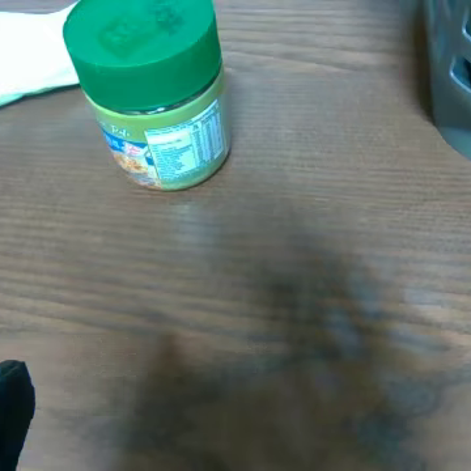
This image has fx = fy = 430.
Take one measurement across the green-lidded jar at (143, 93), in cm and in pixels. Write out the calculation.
Real size: about 6.2 cm
Edges: (88, 98), (223, 87)
Size in pixels = sqrt((223 - 88)^2 + (98 - 87)^2) = 135 px
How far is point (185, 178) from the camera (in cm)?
22.6
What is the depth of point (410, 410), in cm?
17.1
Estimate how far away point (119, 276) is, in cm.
21.1
